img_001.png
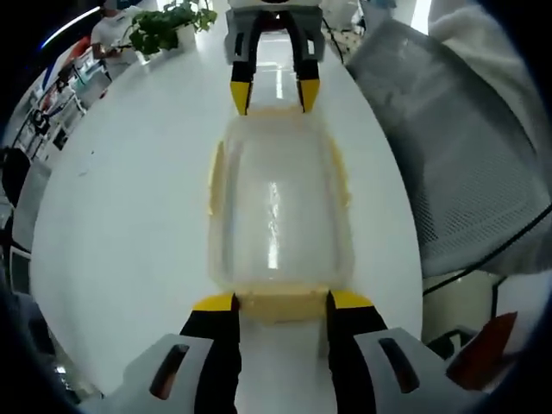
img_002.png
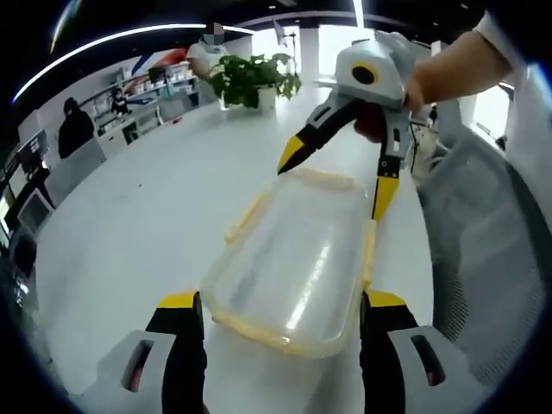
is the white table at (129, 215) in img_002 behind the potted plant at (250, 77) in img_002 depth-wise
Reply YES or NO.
NO
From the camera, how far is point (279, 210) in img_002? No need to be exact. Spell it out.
Twenty-four centimetres
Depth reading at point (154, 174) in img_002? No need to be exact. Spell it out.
Thirty-eight centimetres
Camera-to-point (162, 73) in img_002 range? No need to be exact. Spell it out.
Two hundred twenty-eight centimetres
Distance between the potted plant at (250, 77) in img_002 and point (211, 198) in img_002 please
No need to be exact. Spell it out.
Fifty-two centimetres
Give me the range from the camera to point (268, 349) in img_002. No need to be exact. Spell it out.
Thirteen centimetres
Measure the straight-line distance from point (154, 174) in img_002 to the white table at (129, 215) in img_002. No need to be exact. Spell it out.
Fifteen centimetres
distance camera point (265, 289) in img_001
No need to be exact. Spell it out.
Twelve centimetres
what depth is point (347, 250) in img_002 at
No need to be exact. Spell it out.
Twenty centimetres
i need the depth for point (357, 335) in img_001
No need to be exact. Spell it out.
Six centimetres
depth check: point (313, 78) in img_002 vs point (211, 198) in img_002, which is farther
Point (313, 78) in img_002
